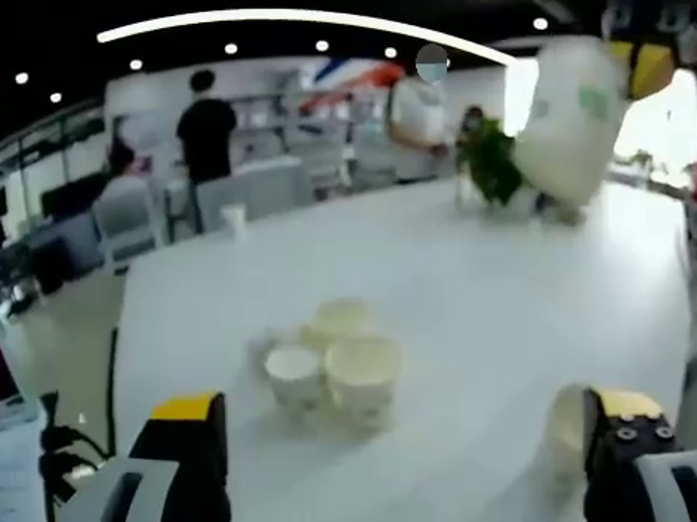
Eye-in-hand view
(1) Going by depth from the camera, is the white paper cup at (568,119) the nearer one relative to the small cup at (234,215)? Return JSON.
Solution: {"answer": true}
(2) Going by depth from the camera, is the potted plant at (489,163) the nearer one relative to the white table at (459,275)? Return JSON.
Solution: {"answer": false}
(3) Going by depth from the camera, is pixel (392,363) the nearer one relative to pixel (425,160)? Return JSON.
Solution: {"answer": true}
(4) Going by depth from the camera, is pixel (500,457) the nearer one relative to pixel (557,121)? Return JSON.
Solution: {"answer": false}
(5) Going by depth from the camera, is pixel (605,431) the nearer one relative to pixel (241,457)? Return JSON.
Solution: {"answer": true}
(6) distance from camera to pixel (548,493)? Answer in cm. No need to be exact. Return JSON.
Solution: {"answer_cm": 18}
